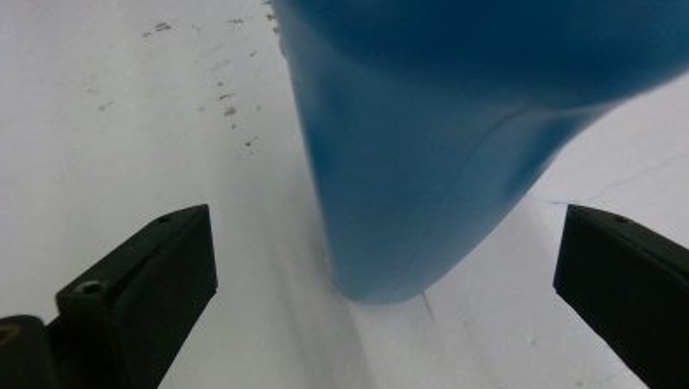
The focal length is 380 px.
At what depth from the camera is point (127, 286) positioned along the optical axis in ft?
0.21

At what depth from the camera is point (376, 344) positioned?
0.528 feet

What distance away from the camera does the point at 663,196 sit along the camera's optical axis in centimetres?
18.5

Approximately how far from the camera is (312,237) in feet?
0.58

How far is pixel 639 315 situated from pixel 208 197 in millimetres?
169

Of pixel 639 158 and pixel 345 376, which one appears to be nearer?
pixel 345 376

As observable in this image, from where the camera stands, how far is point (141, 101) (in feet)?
0.67

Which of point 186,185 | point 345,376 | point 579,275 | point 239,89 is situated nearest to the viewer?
point 579,275

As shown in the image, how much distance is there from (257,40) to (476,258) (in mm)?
170

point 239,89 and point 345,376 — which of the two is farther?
point 239,89

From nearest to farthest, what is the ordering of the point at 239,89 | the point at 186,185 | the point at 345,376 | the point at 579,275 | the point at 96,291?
the point at 96,291 < the point at 579,275 < the point at 345,376 < the point at 186,185 < the point at 239,89

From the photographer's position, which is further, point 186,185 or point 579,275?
point 186,185

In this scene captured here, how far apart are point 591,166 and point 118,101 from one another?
0.828 ft

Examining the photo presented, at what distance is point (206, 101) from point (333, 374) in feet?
0.50

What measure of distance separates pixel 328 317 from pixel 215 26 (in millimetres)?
178

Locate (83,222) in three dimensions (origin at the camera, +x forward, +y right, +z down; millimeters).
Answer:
(181, -124, 13)

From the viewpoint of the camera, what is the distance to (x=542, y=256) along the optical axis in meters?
0.17

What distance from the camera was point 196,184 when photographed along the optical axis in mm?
187

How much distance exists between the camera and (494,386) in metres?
0.15

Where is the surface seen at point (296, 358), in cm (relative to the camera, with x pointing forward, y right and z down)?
(15.9, -2.0, 7.0)

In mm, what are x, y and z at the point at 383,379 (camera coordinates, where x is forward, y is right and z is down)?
(156, 16, 78)

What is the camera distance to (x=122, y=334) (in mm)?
61
